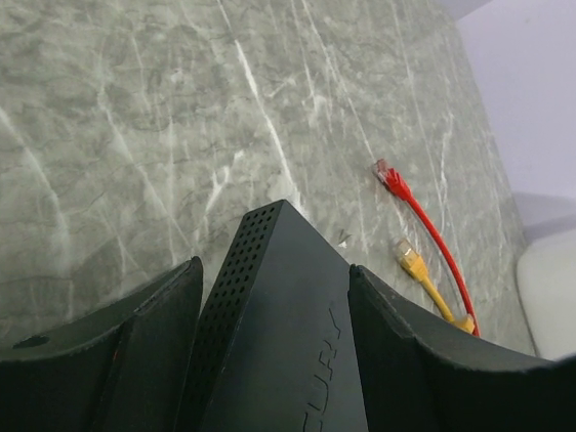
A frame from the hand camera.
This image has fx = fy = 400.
Q1. Camera-to-surface at x=260, y=343 range? Tell me briefly.
A1. Roughly 14.1 centimetres.

Q2. Measure the straight-line distance from the surface at x=260, y=343 to the surface at x=393, y=25. Tell me briefly.
A2. About 40.5 centimetres, straight-line.

Q3. In the actual world, the surface at x=283, y=175 is how far from the surface at x=318, y=257? Tell me briefly.
A3. I'd say 5.5 centimetres.

Q4. Please tell me the depth of the surface at x=318, y=257 as seen from the camera. Tell me briefly.
A4. Approximately 18.3 centimetres.

Q5. How long would a straight line from the surface at x=422, y=289 to the surface at x=329, y=187 be? Tell me briefly.
A5. Just about 12.8 centimetres.

Q6. Please tell me the depth of the surface at x=393, y=25 as seen from the camera. Tell me briefly.
A6. 43.4 centimetres.

Q7. The surface at x=192, y=158 — depth? Tell me briefly.
A7. Estimated at 17.3 centimetres.

